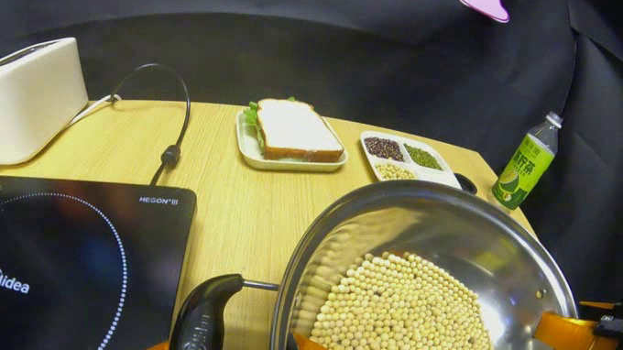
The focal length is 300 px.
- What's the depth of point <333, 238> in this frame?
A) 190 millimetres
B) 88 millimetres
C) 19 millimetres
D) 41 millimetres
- A
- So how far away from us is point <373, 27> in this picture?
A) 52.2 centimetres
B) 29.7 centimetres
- A
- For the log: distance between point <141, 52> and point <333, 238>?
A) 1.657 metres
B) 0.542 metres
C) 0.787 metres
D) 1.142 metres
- B
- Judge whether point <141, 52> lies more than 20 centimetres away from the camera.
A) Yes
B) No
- A
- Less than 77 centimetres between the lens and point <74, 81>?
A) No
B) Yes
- B
